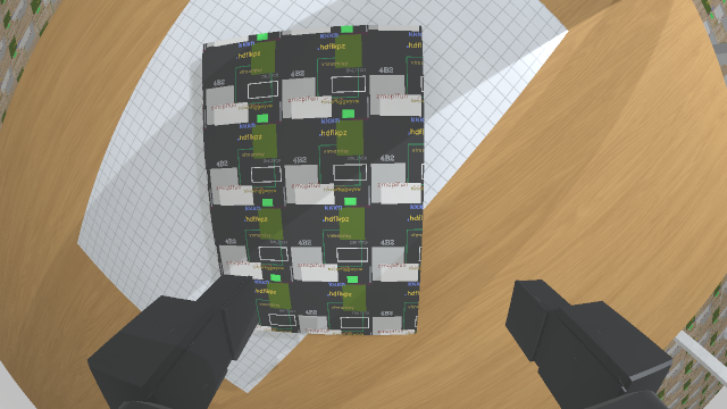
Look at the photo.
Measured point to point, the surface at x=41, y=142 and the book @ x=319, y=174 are 37.2 centimeters apart.
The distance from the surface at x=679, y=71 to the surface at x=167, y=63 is 52.4 centimeters.
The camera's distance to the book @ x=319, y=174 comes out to 21.9 centimeters.
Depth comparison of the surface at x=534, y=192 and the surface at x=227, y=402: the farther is the surface at x=227, y=402.
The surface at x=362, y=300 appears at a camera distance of 24.0 centimeters.
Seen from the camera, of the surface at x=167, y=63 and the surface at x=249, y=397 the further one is the surface at x=249, y=397.
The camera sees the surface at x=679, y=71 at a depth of 19.9 centimeters.
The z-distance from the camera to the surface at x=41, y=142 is 23.8 centimeters.
